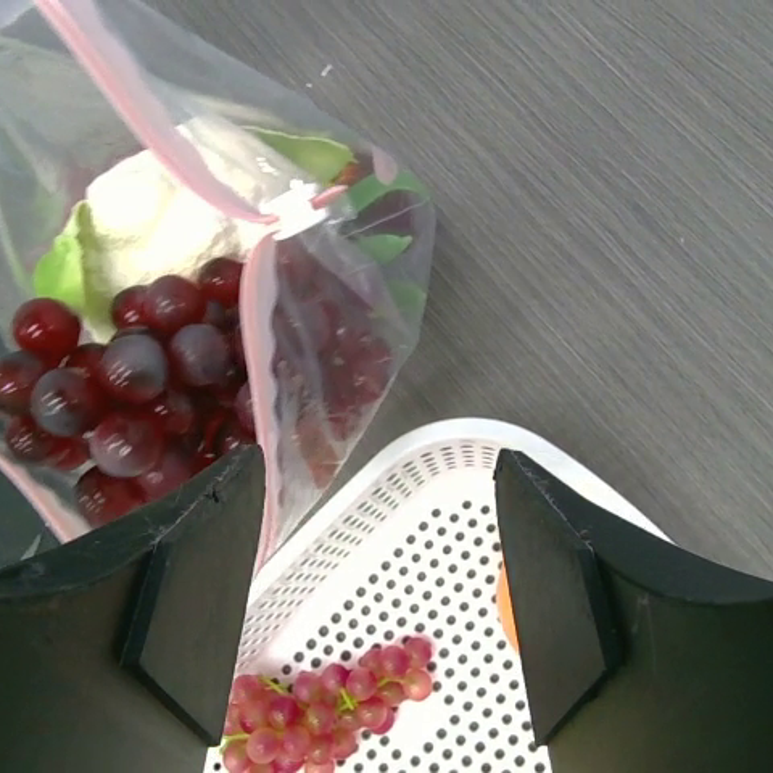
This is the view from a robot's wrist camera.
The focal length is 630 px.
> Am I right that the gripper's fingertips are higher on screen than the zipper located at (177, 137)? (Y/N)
N
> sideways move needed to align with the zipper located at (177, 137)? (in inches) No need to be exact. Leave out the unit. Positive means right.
-2
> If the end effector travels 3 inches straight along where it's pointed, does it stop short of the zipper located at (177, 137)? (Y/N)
N
